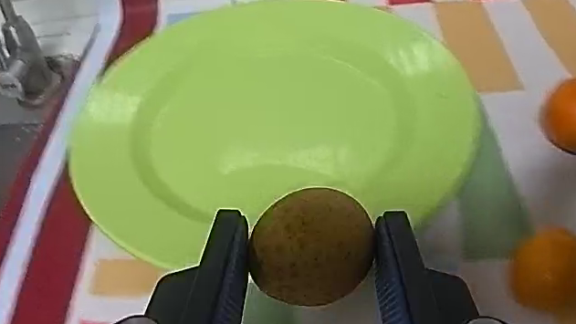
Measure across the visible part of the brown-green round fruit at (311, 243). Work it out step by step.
Physical size ≈ 2.6 cm
Edges: (311, 187), (311, 308)
Size in pixels = 308 − 187 = 121 px
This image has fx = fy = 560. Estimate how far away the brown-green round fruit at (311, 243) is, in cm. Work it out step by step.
Distance = focal length × physical size / size in pixels = 560 × 2.6 / 121 = 12.0 cm
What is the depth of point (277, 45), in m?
0.360
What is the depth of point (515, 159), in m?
0.277
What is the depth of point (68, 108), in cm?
34.3
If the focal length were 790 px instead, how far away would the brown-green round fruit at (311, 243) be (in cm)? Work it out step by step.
Distance = focal length × physical size / size in pixels = 790 × 2.6 / 121 = 17.0 cm
